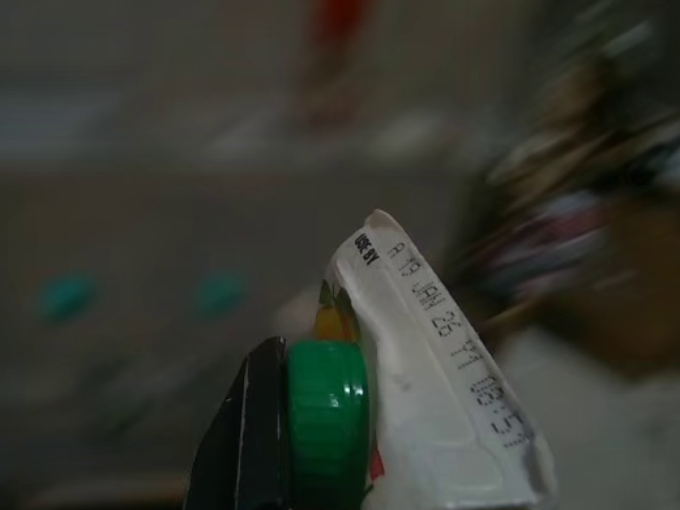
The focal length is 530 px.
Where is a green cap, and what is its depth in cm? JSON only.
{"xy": [326, 372], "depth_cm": 8.5}
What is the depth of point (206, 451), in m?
0.078
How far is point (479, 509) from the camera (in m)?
0.062
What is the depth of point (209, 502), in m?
0.072
